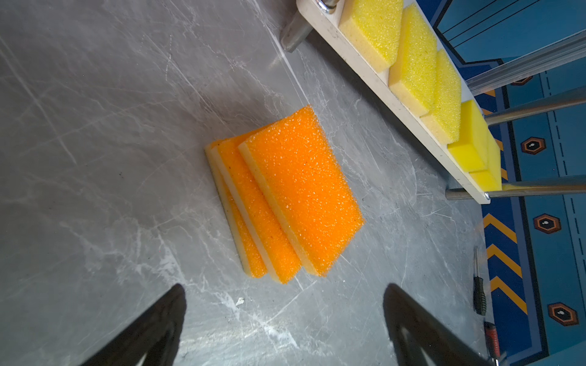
Suppose the frame were flipped horizontally; would the yellow sponge @ (369, 26) then be leftward of the orange sponge @ (253, 264)?
yes
Which way would a fan aimed from the yellow sponge @ (369, 26) at the orange sponge @ (253, 264) push the air, left or right as seen by the camera?
left
